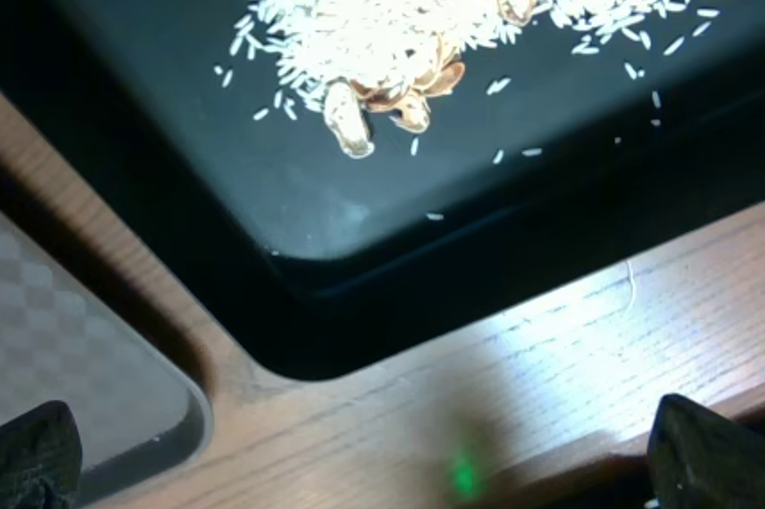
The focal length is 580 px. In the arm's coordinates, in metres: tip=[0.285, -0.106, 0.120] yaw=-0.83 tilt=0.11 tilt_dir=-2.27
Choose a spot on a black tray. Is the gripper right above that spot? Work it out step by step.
Black tray: pixel (84, 8)
Going straight down, the gripper lands at: (349, 151)
Offset right in the image ≈ -0.084 m
Offset up in the image ≈ 0.048 m
Image right, in the arm's axes = (cos(yaw), sin(yaw)) = (cos(-0.83), sin(-0.83)) = (0.675, -0.738)
Image up, in the arm's axes = (-sin(yaw), cos(yaw)) = (0.738, 0.675)
Move = offset right × image right + offset up × image up = -0.084 × (0.675, -0.738) + 0.048 × (0.738, 0.675) = (-0.021, 0.094) m
Target = tip + move = (0.285, -0.106) + (-0.021, 0.094) = (0.264, -0.012) m
Distance to move = √((-0.021)² + 0.094²) = 0.096 m
Lined up (within 0.02 m)? 0.096 ≥ 0.02, so no
